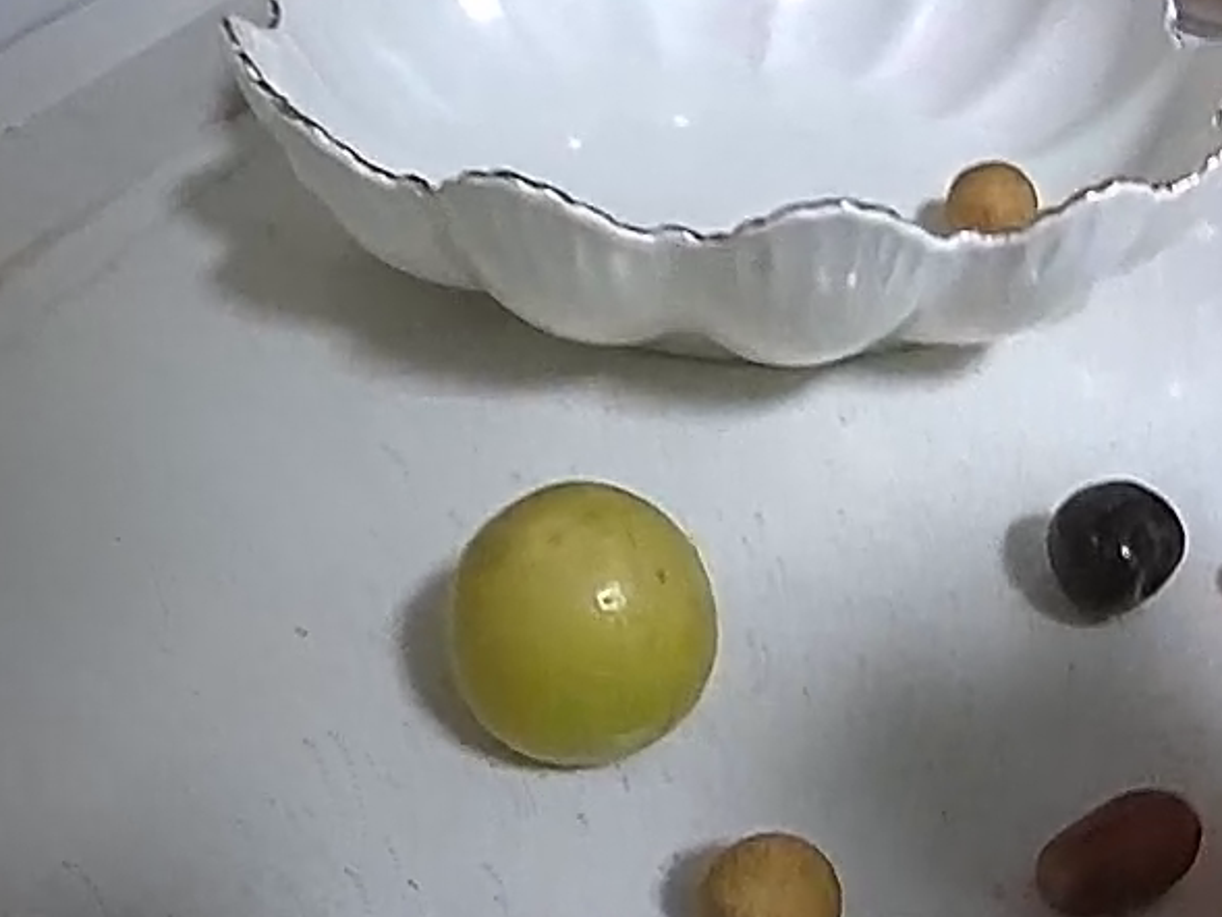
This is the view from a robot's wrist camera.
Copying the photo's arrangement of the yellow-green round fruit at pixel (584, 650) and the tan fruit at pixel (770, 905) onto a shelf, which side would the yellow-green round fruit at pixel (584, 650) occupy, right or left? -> left
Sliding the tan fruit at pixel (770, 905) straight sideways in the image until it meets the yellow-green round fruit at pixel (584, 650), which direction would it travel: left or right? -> left
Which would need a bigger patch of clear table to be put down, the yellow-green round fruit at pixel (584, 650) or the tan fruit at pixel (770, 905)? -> the yellow-green round fruit
